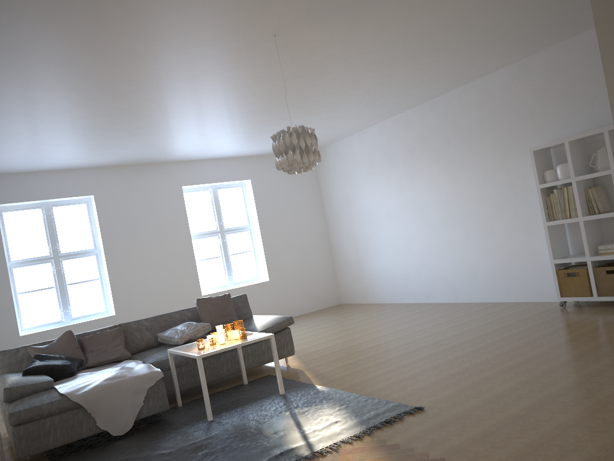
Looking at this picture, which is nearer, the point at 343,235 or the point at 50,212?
the point at 50,212

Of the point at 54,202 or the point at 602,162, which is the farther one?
the point at 54,202

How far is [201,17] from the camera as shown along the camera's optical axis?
3524 mm

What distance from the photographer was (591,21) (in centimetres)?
514

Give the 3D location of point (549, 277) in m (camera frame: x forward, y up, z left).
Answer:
(6.15, -0.45, -2.81)

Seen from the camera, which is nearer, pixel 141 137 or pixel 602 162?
pixel 602 162

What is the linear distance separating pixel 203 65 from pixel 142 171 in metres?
3.87

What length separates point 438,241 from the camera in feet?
24.5

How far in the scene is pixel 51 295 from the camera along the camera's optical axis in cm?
729

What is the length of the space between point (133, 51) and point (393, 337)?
384 centimetres

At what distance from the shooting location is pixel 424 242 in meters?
7.70

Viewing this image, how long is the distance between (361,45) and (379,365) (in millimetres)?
2814

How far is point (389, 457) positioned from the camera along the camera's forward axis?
279 cm

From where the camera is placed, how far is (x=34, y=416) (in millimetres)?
3695

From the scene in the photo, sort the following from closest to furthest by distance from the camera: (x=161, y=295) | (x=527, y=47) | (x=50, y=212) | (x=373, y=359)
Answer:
(x=373, y=359) → (x=527, y=47) → (x=50, y=212) → (x=161, y=295)

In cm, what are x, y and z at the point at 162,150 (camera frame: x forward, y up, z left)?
(727, 120, 197)

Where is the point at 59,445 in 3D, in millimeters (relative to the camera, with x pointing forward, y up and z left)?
(3762, -1457, 1750)

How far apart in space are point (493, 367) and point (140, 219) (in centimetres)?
553

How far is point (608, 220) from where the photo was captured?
217 inches

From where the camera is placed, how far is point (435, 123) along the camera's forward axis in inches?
284

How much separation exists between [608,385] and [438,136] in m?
4.56

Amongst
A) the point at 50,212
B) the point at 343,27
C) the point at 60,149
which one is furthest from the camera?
the point at 50,212

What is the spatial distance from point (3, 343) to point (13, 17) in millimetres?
4941
